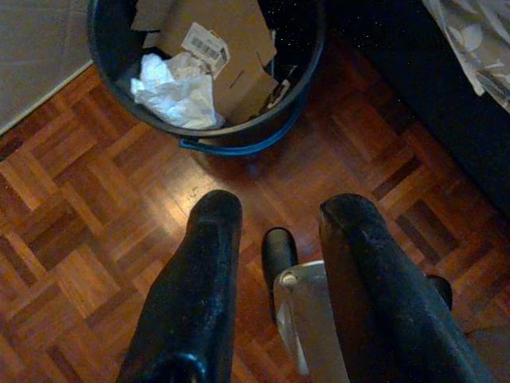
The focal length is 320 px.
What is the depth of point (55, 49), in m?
0.580
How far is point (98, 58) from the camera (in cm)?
37.5
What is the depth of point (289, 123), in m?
0.466
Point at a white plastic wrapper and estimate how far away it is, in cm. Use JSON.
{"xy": [174, 87], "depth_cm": 41.9}
